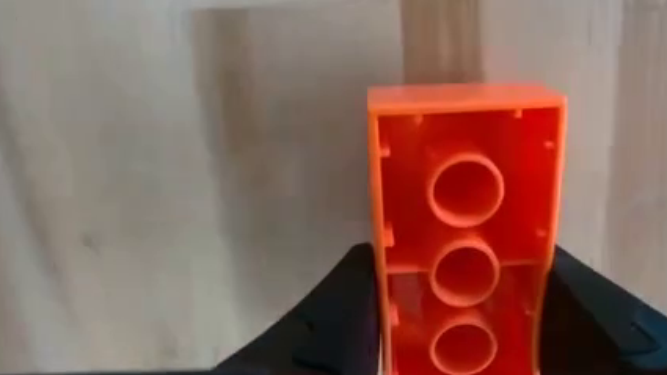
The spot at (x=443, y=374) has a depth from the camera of 10 centimeters.
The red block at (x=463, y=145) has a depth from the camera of 8 centimeters.
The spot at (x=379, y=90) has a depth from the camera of 10 centimeters.
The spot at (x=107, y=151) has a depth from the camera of 12 centimeters.
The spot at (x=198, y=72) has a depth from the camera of 11 centimeters.
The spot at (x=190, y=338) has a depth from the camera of 14 centimeters.
